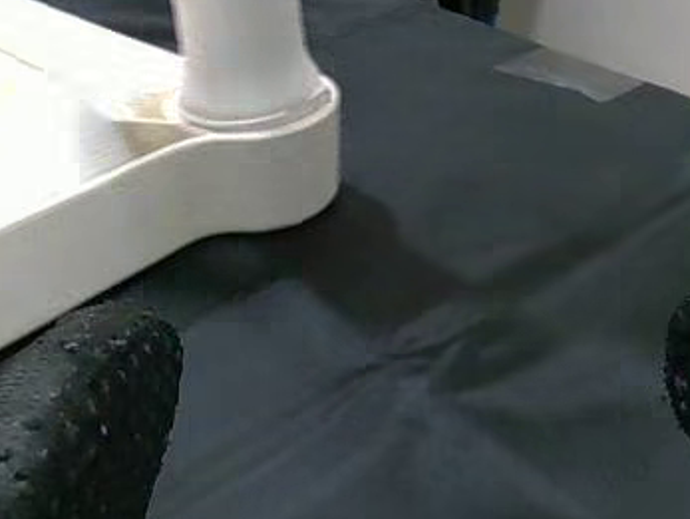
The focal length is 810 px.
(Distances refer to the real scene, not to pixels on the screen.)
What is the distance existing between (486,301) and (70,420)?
0.212 meters

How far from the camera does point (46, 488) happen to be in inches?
2.57

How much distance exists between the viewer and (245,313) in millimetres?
271

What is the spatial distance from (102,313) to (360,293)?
0.191 m

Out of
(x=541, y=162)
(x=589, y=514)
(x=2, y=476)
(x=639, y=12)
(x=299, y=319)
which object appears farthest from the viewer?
(x=639, y=12)

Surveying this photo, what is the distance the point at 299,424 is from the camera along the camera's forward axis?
23.0cm

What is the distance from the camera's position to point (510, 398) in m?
0.235

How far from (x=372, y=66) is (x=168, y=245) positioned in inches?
7.54

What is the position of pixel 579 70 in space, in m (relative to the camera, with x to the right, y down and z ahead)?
(0.124, -0.100, 0.424)

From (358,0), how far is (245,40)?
27.0 cm

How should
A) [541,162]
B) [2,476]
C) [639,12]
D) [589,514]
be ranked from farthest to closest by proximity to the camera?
[639,12] → [541,162] → [589,514] → [2,476]

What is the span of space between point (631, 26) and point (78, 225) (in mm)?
719

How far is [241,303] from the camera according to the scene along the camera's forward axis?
275 millimetres

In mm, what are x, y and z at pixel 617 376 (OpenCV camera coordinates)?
(82, 35, 240)

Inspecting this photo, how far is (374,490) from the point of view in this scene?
0.691 ft

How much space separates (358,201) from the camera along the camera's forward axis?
32.5 centimetres

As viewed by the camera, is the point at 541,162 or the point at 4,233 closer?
the point at 4,233

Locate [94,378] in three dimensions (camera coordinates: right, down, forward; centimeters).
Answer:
(-2.4, 1.1, 7.8)

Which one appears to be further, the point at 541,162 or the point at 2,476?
the point at 541,162

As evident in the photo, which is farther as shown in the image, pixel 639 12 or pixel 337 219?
pixel 639 12

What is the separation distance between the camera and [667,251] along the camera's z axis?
0.956 feet

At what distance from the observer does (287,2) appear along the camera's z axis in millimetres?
292

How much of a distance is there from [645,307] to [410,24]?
0.281 m
